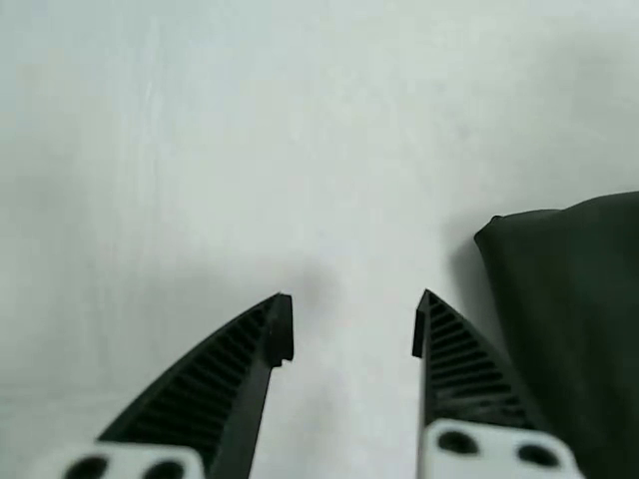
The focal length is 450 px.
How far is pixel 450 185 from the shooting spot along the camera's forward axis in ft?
0.59

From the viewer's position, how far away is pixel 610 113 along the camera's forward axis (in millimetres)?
184

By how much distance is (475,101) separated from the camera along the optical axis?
18.5cm

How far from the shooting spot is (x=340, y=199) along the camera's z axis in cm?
17.9

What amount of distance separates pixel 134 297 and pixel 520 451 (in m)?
0.14

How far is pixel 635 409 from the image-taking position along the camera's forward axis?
0.14 meters

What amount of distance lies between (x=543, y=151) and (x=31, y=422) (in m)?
0.23

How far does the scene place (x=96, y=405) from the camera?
0.17 m

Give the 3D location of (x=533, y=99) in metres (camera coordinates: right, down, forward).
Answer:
(0.091, -0.055, 0.185)

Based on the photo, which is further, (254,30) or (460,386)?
(254,30)

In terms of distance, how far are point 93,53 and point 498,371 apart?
0.19 metres

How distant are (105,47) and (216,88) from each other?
51 mm

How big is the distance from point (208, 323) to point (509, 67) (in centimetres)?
15.9

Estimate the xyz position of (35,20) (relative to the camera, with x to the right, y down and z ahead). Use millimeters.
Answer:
(-119, -92, 197)

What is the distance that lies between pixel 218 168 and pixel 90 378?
3.72 inches

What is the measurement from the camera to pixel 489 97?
18.5 centimetres

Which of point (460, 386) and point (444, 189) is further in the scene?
point (444, 189)

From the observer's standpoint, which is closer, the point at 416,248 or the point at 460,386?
the point at 460,386

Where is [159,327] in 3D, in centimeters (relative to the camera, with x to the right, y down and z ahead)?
(-5.7, 3.6, 17.4)

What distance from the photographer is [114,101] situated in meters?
0.19

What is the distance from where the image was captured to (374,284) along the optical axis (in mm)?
174
